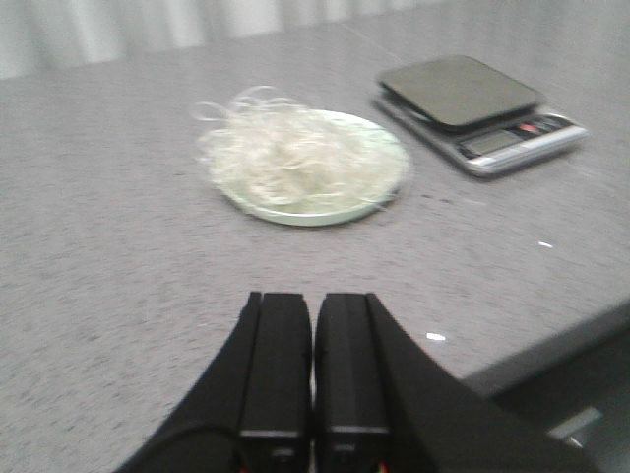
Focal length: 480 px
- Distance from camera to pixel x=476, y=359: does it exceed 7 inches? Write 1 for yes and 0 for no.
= 1
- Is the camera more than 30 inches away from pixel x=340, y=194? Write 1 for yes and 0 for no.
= 0
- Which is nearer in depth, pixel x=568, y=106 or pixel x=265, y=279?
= pixel x=265, y=279
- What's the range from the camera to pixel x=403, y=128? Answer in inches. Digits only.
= 21.2
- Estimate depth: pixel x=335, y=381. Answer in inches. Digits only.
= 3.3
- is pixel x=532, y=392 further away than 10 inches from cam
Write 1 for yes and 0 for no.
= 1
